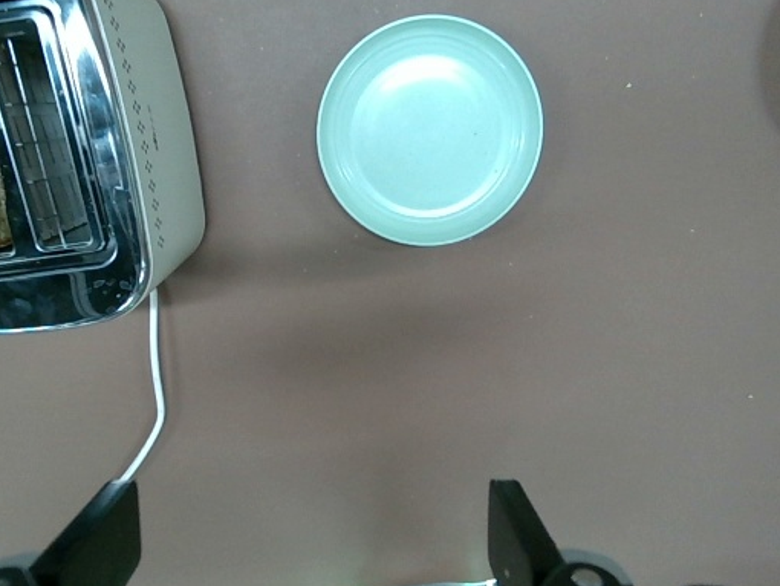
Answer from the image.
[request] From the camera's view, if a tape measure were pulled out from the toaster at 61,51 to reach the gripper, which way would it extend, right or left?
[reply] right
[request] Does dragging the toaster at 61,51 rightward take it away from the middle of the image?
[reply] no
